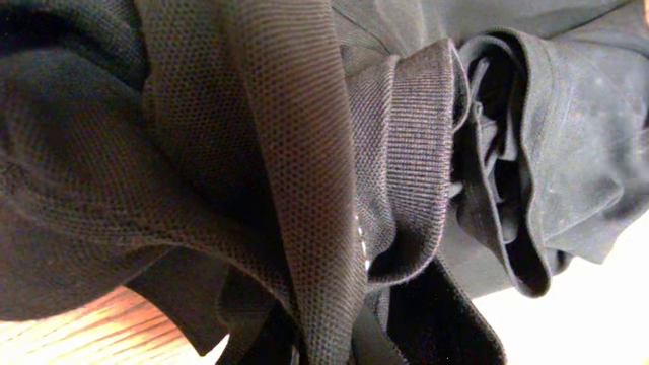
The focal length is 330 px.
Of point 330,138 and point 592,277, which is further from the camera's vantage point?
point 592,277

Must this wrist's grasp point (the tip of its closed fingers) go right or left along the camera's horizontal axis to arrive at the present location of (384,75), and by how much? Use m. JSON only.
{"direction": "right", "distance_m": 0.017}

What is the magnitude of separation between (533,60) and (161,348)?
10.96 inches

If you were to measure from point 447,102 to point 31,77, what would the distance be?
0.338 feet

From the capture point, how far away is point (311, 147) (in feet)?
0.220

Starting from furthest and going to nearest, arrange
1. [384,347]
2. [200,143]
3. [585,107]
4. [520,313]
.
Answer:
[520,313], [585,107], [200,143], [384,347]

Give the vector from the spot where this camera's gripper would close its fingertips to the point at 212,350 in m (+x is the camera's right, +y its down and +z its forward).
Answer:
(-0.068, 0.068, 0.104)

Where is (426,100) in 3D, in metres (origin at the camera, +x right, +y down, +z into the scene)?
(0.027, -0.022, 0.088)

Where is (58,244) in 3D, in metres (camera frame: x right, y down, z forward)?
(-0.069, 0.016, 0.084)

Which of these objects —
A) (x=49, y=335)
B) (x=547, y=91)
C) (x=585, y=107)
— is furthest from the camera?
(x=585, y=107)

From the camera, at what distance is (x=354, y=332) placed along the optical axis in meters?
0.066

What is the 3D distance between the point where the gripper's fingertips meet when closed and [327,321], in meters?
0.028

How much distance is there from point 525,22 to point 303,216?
0.250m

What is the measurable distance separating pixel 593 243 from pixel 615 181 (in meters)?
0.053

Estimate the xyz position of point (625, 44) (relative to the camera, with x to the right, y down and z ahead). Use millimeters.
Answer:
(220, -103, 240)

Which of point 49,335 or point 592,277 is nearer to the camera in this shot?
point 49,335

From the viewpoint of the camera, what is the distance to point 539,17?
0.763 feet

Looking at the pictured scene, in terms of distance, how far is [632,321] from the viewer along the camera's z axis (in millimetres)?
325

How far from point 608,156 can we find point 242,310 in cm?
29.7

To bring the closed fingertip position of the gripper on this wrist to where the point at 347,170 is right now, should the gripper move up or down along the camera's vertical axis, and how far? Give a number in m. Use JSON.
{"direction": "up", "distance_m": 0.036}

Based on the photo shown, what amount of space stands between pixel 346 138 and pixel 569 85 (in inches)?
8.80

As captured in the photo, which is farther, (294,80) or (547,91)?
(547,91)

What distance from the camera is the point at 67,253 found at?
85 millimetres

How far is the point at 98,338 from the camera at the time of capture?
0.181m

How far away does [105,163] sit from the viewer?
0.077m

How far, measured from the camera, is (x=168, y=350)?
0.637 ft

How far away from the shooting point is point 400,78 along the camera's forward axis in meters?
0.092
